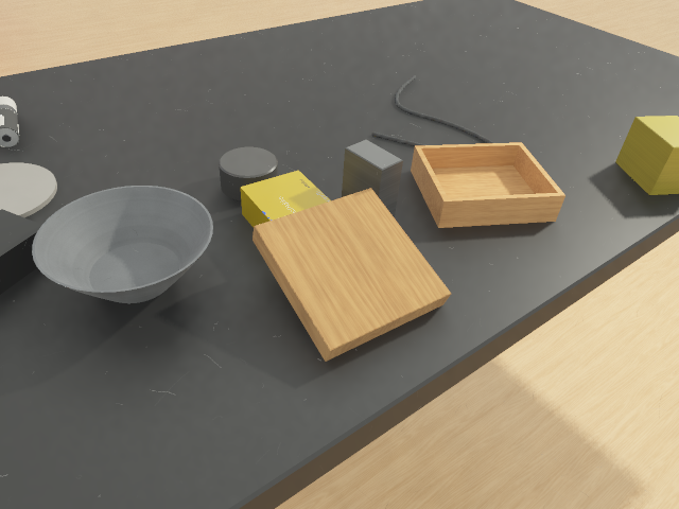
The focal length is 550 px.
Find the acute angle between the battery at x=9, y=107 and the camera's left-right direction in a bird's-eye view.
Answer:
About 64°
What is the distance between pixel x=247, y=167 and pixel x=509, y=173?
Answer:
About 247 mm
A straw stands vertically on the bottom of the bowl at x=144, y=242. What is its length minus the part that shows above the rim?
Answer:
About 33 mm
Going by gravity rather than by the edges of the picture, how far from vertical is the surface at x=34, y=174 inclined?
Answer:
About 90°
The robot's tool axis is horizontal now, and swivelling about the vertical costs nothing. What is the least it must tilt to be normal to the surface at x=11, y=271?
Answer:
About 0°
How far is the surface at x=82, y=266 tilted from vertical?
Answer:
About 38°
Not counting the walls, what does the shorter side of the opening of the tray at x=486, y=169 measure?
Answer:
About 80 mm
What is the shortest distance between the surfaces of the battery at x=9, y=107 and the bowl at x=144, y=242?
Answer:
About 179 mm
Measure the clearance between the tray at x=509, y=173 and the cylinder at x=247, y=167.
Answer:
About 127 mm
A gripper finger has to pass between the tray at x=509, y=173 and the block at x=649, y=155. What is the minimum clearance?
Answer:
About 110 mm
